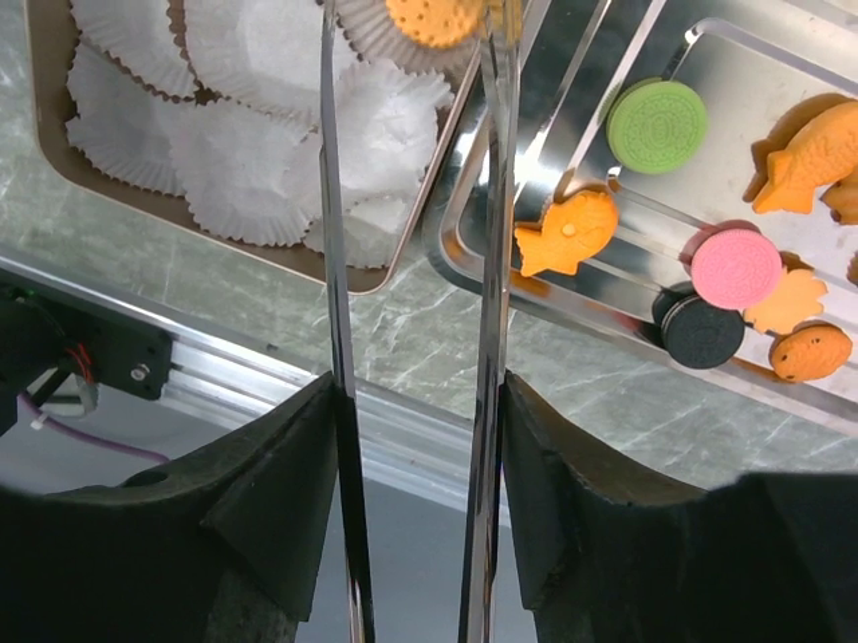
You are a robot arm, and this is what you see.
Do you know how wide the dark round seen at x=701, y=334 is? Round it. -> about 5 cm
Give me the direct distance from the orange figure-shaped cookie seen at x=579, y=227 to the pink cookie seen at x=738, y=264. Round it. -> about 9 cm
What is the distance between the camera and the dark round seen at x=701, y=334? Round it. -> about 31 cm
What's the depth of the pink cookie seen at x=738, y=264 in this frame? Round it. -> about 29 cm
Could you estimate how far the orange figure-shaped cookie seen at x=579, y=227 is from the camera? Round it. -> about 28 cm
